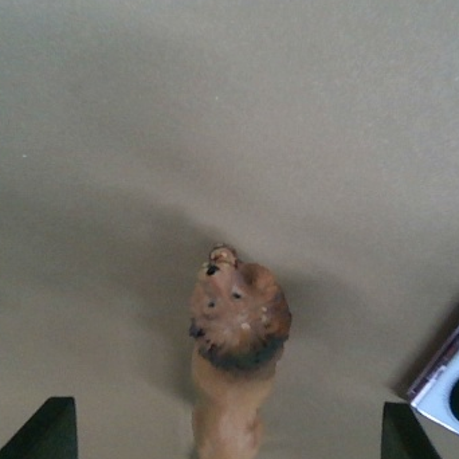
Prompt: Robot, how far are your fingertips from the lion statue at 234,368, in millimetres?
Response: around 25 mm

